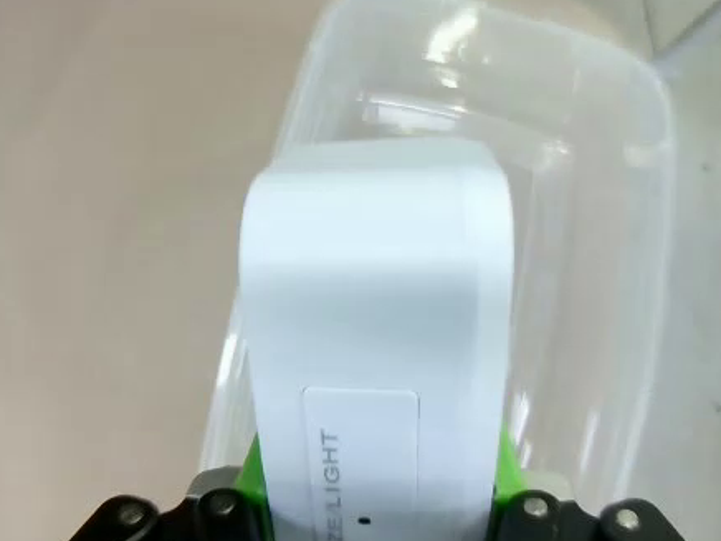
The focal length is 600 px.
Q1. Give me the direct distance from the bare white clock at (376, 330) to point (424, 475). Round it.
A1. about 3 centimeters

Q2. Work out how far point (65, 121) is from the camera's viewpoint. Round it.
A2. about 39 centimeters

Q3. What is the distance between point (303, 394) and point (612, 406), measured point to point? Round it.
A3. about 25 centimeters

Q4. I'd like the distance from the camera to the bare white clock at (376, 330). Round it.
A4. about 9 centimeters

Q5. Do you think point (248, 298) or point (612, 406) is closer to the camera?
A5. point (248, 298)

Q6. Which one is closer to the lens, point (303, 394) or point (467, 113), in this image?
A6. point (303, 394)

